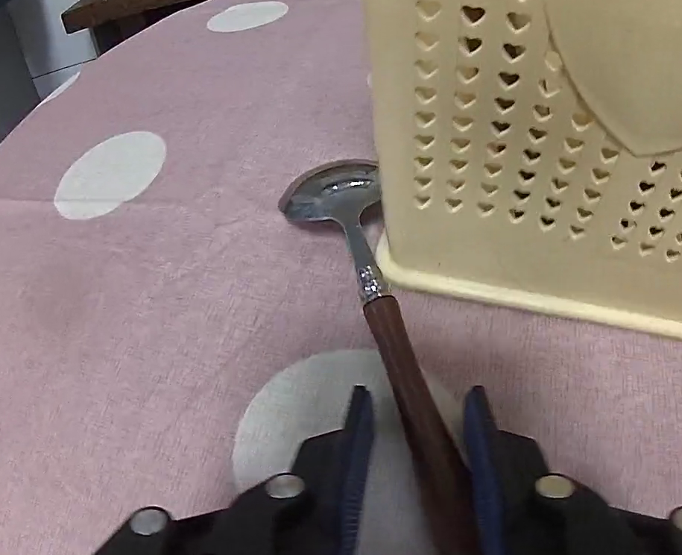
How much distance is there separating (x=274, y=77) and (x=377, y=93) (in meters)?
0.182

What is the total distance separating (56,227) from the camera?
19.9 centimetres

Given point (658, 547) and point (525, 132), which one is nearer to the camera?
point (658, 547)

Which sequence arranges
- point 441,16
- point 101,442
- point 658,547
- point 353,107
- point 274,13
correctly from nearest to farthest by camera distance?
point 658,547
point 441,16
point 101,442
point 353,107
point 274,13

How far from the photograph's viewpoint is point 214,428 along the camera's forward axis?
5.22 inches

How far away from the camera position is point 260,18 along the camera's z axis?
33.1 cm

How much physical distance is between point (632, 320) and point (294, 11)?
339mm

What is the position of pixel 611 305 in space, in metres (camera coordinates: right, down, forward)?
(0.088, 0.009, 0.131)

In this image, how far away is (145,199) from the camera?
20.1 cm

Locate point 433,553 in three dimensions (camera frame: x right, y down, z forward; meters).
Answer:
(0.022, 0.073, 0.104)

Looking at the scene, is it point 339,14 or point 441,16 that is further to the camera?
point 339,14

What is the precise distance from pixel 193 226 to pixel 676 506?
0.204 m

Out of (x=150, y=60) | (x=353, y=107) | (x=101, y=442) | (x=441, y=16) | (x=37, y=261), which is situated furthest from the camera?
(x=150, y=60)

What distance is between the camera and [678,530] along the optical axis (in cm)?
5.4

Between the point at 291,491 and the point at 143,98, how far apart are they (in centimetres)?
27.1

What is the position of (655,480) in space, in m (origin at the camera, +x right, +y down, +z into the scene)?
(0.091, 0.061, 0.103)

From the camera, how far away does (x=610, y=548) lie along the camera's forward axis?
55 mm

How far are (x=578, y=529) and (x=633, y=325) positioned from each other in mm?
96

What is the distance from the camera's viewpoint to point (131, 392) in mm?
142

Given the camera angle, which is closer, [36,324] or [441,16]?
[441,16]

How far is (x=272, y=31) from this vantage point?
1.007 feet

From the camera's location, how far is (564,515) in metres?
0.065

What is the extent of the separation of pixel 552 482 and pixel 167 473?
10.9cm
